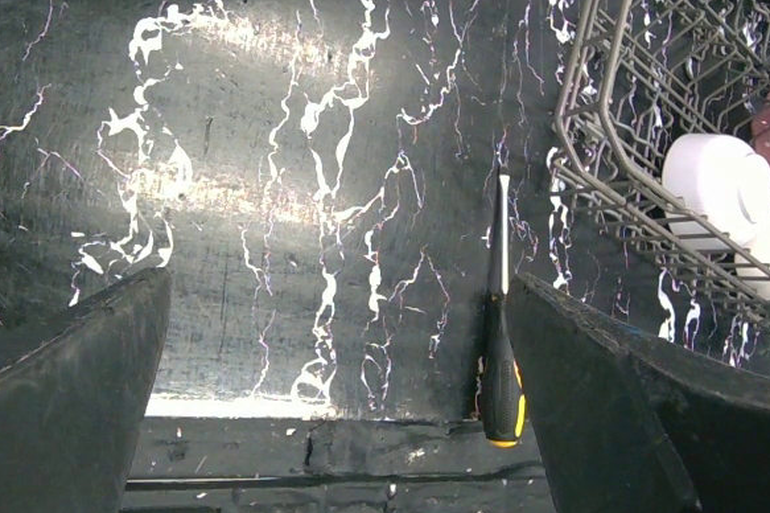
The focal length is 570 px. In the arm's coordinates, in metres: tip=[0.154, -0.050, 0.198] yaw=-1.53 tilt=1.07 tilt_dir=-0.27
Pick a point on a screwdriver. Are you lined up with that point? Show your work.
Screwdriver: pixel (501, 381)
Where the gripper would land if it went straight down: (174, 281)
Offset right in the picture: about 0.214 m
Offset up in the picture: about -0.068 m
Picture right, in the arm's axes = (cos(yaw), sin(yaw)) = (cos(-1.53), sin(-1.53)) = (0.041, -0.999)
Picture up, in the arm's axes = (-sin(yaw), cos(yaw)) = (0.999, 0.041)
Move = offset right * picture right + offset up * picture up = 0.214 * (0.041, -0.999) + (-0.068) * (0.999, 0.041) = (-0.059, -0.217) m
Goal = tip + move = (0.154, -0.050) + (-0.059, -0.217) = (0.095, -0.267) m
Length of the move = sqrt((-0.059)^2 + (-0.217)^2) = 0.225 m
Lined up (within 0.02 m)? 0.225 >= 0.02, so no
